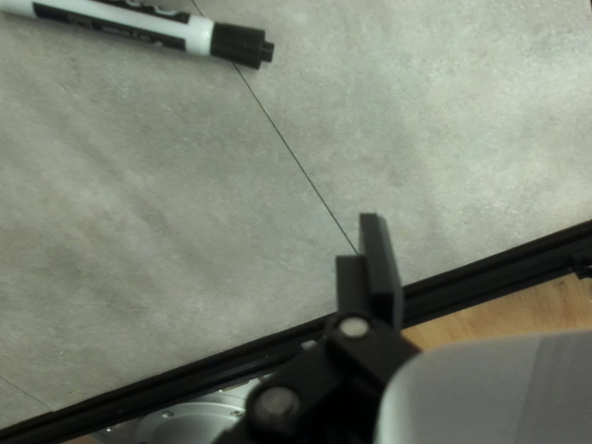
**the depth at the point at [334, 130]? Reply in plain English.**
The depth is 26.1 centimeters.

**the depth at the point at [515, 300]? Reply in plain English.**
It's about 33.2 centimeters away.

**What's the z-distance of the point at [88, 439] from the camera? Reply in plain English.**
Approximately 44.5 centimeters.

